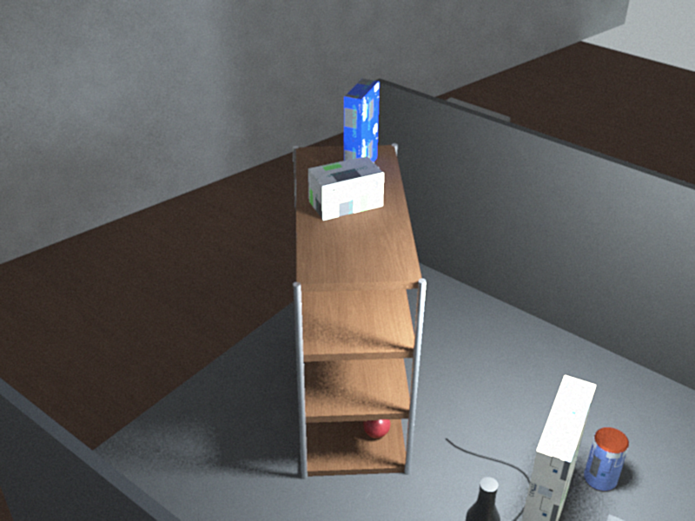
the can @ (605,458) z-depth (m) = 1.60
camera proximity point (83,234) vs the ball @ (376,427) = ball @ (376,427)
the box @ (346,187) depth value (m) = 1.51
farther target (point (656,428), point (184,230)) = point (184,230)
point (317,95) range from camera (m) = 4.50
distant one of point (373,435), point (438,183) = point (438,183)
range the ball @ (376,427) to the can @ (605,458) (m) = 0.45
